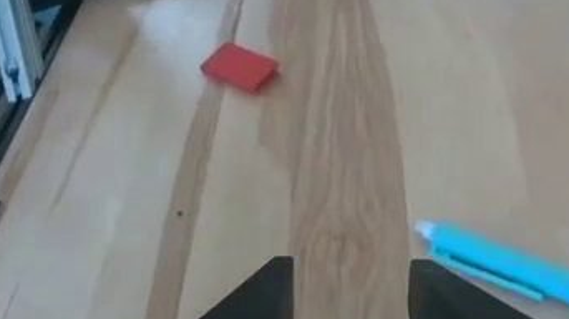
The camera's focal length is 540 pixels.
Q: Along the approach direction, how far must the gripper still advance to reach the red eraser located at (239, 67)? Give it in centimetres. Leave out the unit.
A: 19.0
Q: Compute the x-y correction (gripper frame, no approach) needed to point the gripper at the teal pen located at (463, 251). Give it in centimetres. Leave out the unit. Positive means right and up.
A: [4.3, -2.8]
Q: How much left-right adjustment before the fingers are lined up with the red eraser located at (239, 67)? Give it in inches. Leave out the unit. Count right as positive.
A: -1.7
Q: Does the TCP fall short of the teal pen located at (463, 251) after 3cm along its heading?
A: Yes.
